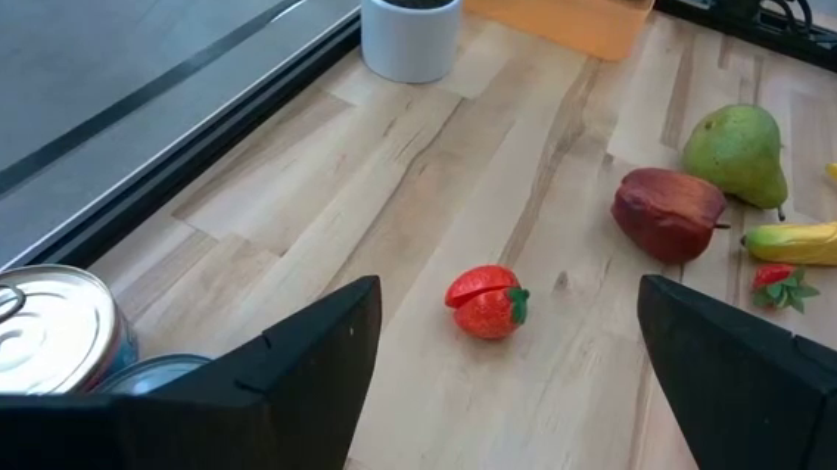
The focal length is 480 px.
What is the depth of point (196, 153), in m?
0.35
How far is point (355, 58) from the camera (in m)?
0.48
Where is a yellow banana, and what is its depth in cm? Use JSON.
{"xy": [827, 243], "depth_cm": 36.9}
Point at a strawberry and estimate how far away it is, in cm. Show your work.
Pixel: (778, 286)
Edge pixels: (783, 306), (788, 265)
Size in pixels = sqrt((788 - 783)^2 + (306 - 265)^2) = 41 px
Actual size: about 3.0 cm
Distance from the camera = focal length * actual size / size in pixels = 480 * 3.0 / 41 = 35.1 cm
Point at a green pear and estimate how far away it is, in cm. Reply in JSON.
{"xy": [733, 148], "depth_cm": 38.7}
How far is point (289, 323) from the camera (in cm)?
7.9
